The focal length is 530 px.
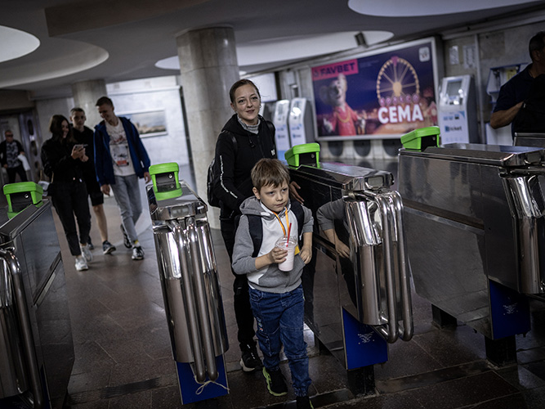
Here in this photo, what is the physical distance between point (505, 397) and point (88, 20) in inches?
227

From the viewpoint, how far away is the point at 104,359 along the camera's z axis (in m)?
3.62

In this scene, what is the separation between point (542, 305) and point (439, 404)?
153 cm

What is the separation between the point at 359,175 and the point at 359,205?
0.54 ft

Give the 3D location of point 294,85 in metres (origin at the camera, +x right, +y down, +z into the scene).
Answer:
(0.65, -3.52, 15.80)

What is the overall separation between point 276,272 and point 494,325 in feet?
4.07

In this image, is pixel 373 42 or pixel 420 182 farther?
pixel 373 42

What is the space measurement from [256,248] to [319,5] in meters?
4.76

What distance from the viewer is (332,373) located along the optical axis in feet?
10.0

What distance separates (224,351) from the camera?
7.80 ft

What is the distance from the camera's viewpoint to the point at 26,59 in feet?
33.0

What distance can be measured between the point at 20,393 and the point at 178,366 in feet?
2.21

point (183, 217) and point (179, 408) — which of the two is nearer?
point (183, 217)

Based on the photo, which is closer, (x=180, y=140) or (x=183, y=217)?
(x=183, y=217)

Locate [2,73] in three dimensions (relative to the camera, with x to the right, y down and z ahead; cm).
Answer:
(-629, -306, 1249)

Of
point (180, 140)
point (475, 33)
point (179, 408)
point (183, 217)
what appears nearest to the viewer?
point (183, 217)

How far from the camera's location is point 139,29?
6591mm

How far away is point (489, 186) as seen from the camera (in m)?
2.70

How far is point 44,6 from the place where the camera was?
20.1ft

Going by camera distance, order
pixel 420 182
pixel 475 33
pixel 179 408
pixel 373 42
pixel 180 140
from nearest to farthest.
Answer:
pixel 179 408, pixel 420 182, pixel 475 33, pixel 373 42, pixel 180 140

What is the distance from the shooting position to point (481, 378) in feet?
9.30

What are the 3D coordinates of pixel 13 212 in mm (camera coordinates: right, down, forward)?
(-1409, 42, 2910)

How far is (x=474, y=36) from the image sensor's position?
9886 millimetres
